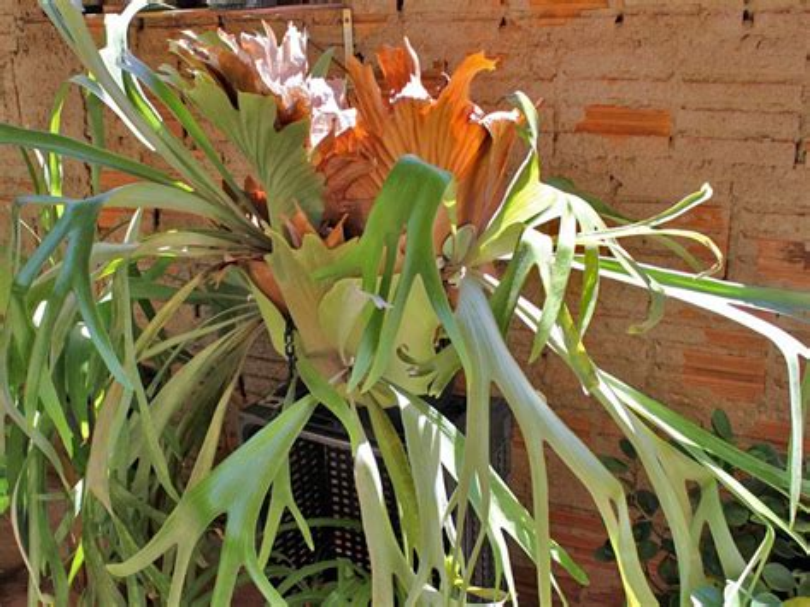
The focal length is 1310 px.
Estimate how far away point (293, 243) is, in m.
2.081
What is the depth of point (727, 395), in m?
2.483
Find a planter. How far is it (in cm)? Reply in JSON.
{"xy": [339, 489], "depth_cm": 235.3}
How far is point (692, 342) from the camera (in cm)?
248.6
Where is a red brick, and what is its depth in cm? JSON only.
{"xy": [624, 122], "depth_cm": 243.4}
